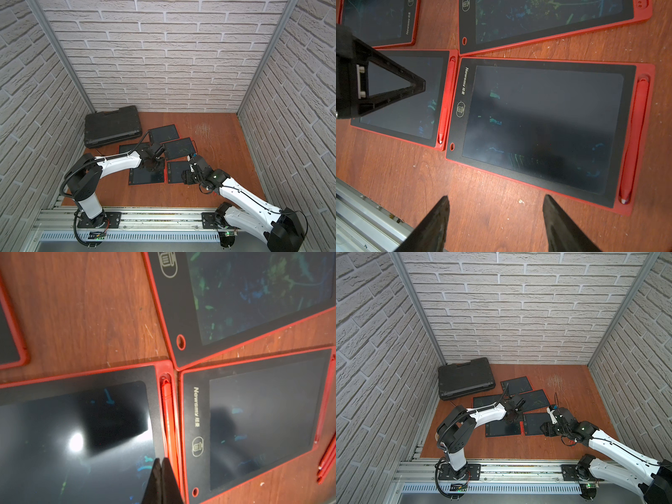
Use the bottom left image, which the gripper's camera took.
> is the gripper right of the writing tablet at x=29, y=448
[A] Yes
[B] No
[A]
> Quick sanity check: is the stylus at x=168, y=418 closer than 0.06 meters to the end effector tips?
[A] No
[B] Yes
[B]
